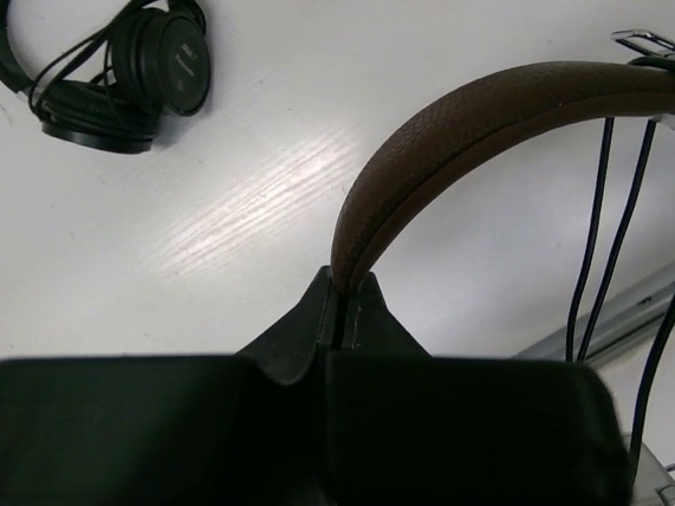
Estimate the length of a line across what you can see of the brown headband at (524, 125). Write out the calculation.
Physical size ≈ 8.6 cm
Edges: (336, 228), (633, 66)
Size in pixels = √((633 − 336)² + (228 − 66)²) = 338 px
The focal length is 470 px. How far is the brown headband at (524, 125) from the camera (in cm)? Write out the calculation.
Depth = focal length × physical size / size in pixels = 470 × 8.6 / 338 = 12.0 cm
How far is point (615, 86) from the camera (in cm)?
11.1
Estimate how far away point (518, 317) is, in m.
0.368
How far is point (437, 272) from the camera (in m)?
0.363
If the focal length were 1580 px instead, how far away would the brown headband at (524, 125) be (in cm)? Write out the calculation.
Depth = focal length × physical size / size in pixels = 1580 × 8.6 / 338 = 40.2 cm
